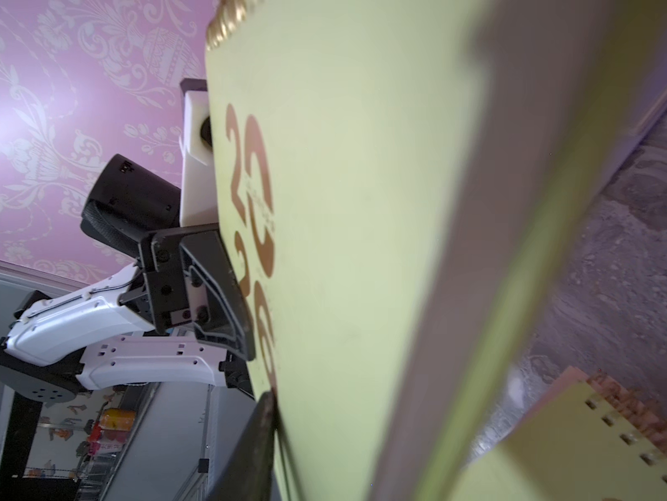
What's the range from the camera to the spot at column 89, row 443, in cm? Approximately 104.0 cm.
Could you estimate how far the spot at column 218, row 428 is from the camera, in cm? Approximately 75.0 cm.
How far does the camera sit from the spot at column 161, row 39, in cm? Approximately 45.1 cm.
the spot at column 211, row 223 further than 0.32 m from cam Nope.
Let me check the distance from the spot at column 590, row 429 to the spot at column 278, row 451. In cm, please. Approximately 16.4 cm.
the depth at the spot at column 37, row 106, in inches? Approximately 17.4 in.
